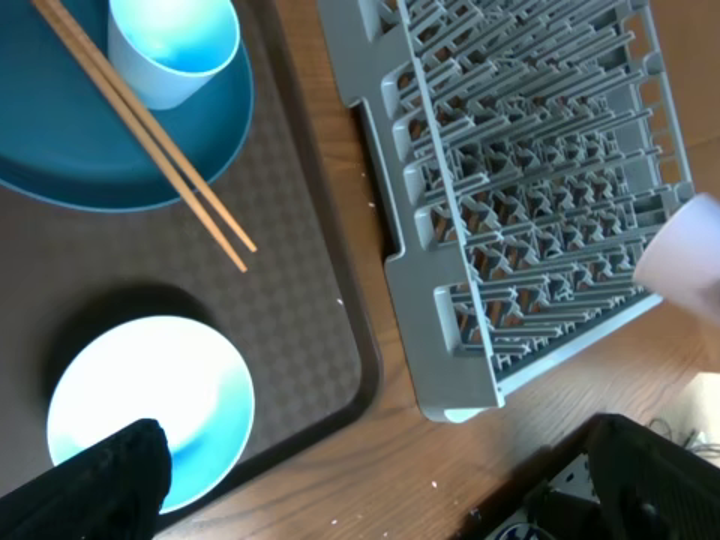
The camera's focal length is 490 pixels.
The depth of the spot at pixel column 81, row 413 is 12.1 inches.
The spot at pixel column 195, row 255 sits 14.8 inches from the camera.
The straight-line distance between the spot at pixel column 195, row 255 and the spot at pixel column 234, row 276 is 1.3 inches.
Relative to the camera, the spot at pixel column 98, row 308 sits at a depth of 13.2 inches.
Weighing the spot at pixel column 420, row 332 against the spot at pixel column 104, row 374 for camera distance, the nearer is the spot at pixel column 104, row 374.
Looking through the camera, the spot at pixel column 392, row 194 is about 17.4 inches away.
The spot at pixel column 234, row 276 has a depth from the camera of 15.4 inches.
